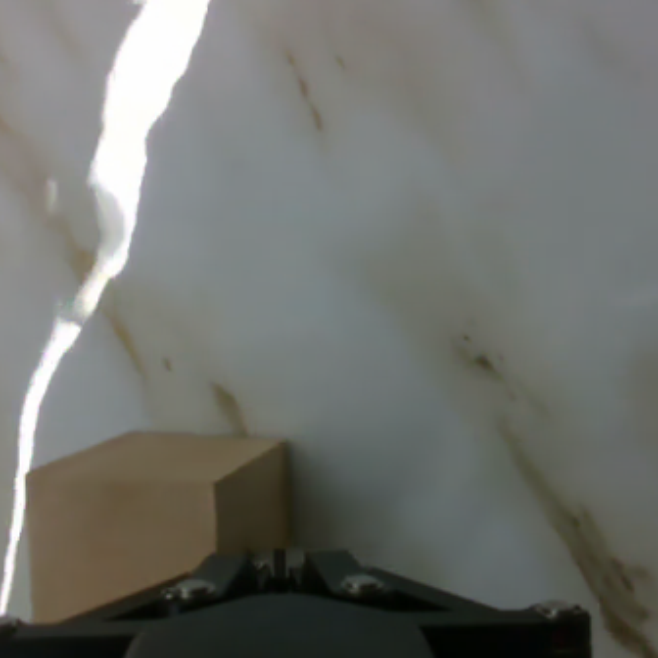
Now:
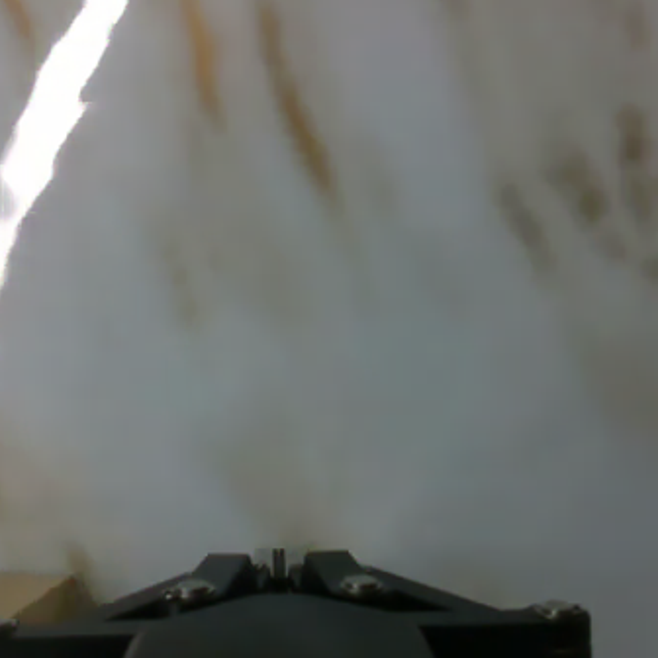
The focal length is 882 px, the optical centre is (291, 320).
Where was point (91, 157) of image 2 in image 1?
out of view
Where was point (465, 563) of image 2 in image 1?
[654, 359]
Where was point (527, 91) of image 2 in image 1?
out of view
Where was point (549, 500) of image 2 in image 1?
out of view
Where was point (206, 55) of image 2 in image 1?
out of view
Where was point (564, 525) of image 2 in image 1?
out of view
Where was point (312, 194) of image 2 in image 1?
out of view
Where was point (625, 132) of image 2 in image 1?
out of view
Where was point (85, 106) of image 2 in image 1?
out of view
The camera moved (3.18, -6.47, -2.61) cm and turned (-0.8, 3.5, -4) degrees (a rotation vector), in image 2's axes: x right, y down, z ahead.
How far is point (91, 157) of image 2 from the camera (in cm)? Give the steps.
Match in image 1: out of view, so can't triangulate
Depth by eye ≈ 31.4 cm
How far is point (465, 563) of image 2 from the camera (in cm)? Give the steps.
Match in image 1: (654, 359)
Lens distortion: small
With the camera's turn undone = (654, 359) rotated by (0.8, -3.5, 4) degrees = (589, 369)
Shift in y = 369 - 563 = -194 px
Pixels from centre = 369 - 320 = 49 px
Depth = (focal length × move down - pixels from centre × move ahead) / shift = (882 × (-6.47) - 49 × (-2.61)) / (-194) = (-5706.54 - (-127.89)) / (-194) = -5578.65 / (-194) = 28.8 cm
